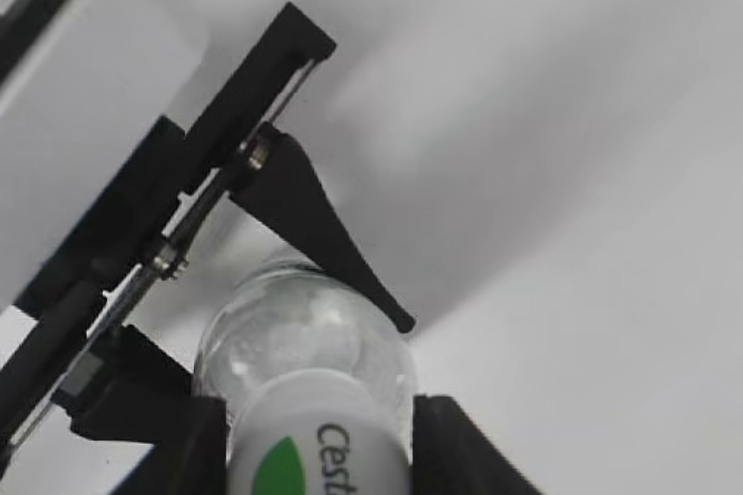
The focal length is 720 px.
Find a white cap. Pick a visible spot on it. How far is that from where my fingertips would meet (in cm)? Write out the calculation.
Where the fingertips would meet: pixel (322, 452), depth ≈ 12.1 cm
White cap: pixel (317, 470), depth ≈ 11.5 cm
Forward = object depth - fingertip depth = 11.5 - 12.1 = -0.6 cm
Right of the fingertips ≈ -0.1 cm
Down from the fingertips ≈ 0.2 cm
Straight-line distance = √(forward² + right² + down²) = √((-0.6)² + (-0.1)² + 0.2²) = 0.6 cm
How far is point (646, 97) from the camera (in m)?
0.27
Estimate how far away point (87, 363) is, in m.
0.19
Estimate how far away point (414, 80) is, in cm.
27.3
